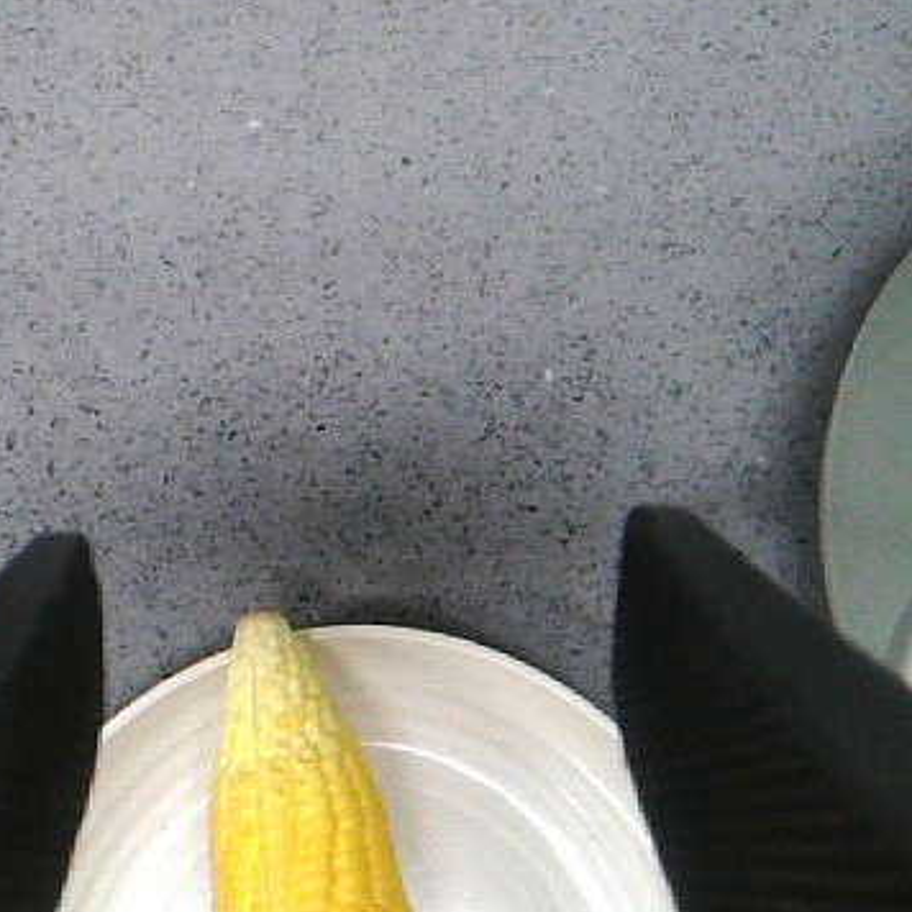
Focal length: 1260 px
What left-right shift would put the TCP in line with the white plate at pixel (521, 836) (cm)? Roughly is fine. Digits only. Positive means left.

-5

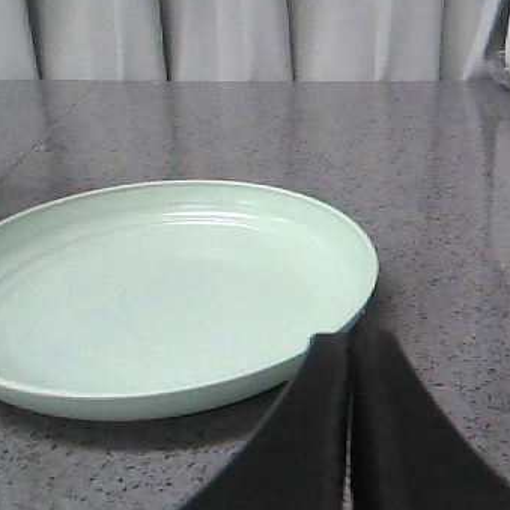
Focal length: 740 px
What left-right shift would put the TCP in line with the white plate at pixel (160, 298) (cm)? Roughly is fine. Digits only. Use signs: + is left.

9

